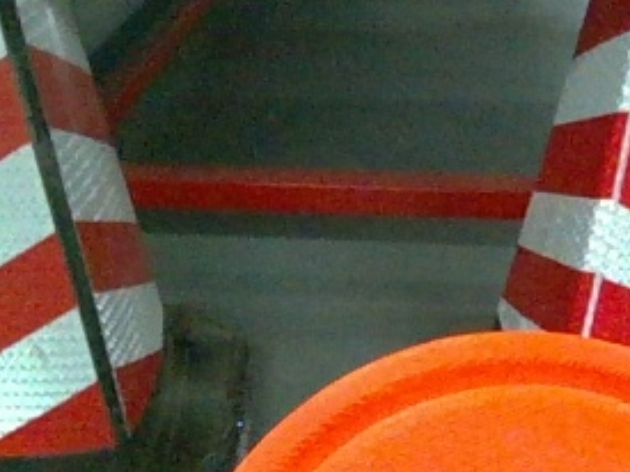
How much further from the lens than pixel (333, 466) is pixel (569, 225)?

69.9 cm

Let me know the depth of pixel (143, 278).

84.8 cm

Find the depth of pixel (24, 422).

76.0 cm

Which of these two is further from the camera: pixel (154, 413), pixel (557, 447)?

pixel (154, 413)

Estimate the camera's range to pixel (253, 342).

107.8 cm

What distance separates pixel (154, 413) from pixel (24, 422)?

13.2 cm

How far is pixel (557, 447) from pixel (253, 342)?

102.5 cm

